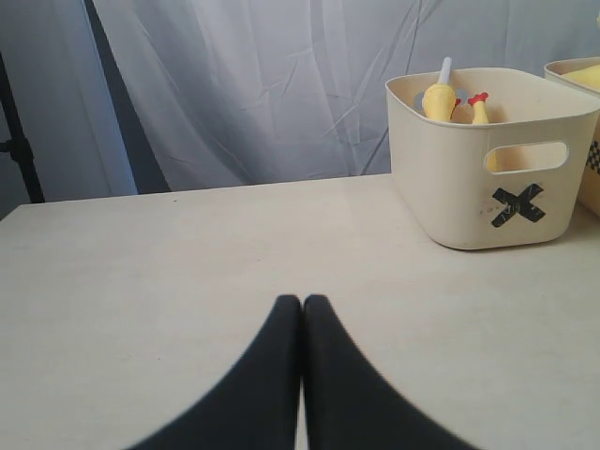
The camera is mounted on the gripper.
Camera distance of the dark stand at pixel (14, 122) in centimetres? Estimated at 74.7 centimetres.
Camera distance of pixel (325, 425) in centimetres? Estimated at 6.4 centimetres.
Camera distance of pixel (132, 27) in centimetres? Estimated at 80.2 centimetres.
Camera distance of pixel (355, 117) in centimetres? Estimated at 81.0 centimetres.
